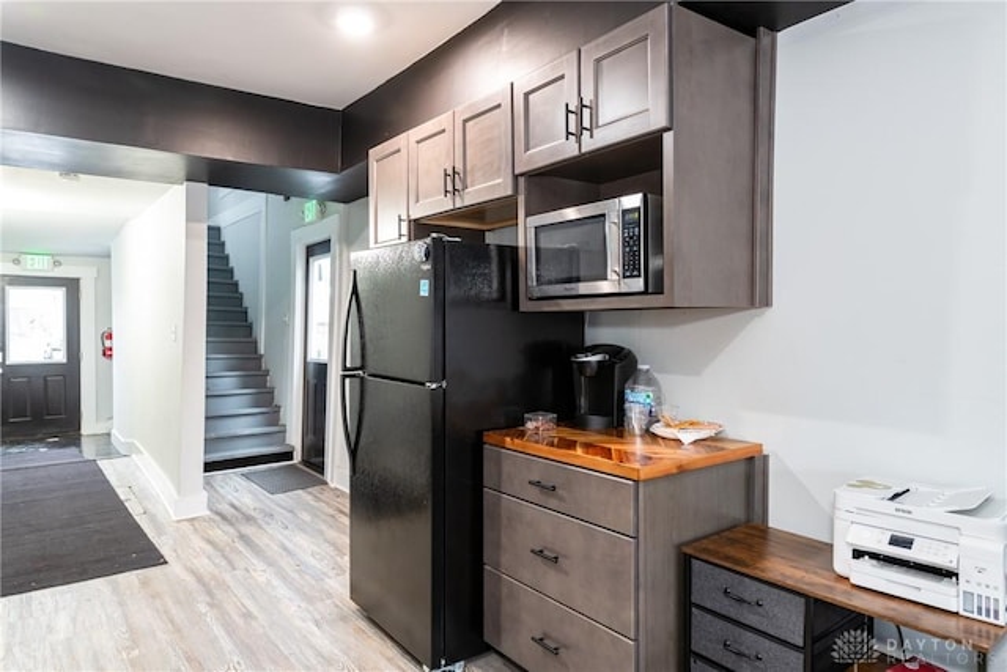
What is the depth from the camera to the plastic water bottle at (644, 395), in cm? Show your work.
Opposite edges: (649, 365), (649, 425)
Physical span parallel to the image plane: about 23.4 cm
Apparent span = 425 - 365 = 60 px
Focal length: about 620 px
Distance = focal length * physical span / apparent span = 620 * 23.4 / 60 = 241.8 cm
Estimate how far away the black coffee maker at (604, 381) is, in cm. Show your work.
Opposite edges: (604, 343), (604, 429)
Physical span parallel to the image plane: about 33.1 cm
Apparent span = 429 - 343 = 86 px
Distance = focal length * physical span / apparent span = 620 * 33.1 / 86 = 238.6 cm
